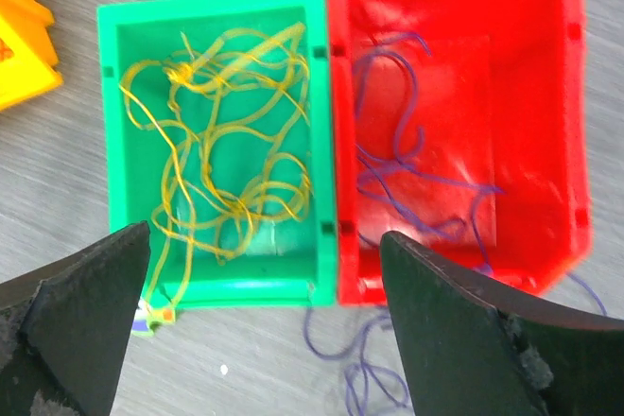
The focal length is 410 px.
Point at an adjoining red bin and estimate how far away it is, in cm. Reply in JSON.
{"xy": [497, 19], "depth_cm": 23.0}
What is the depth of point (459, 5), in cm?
21.4
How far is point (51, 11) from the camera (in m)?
0.300
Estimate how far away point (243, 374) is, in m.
0.298
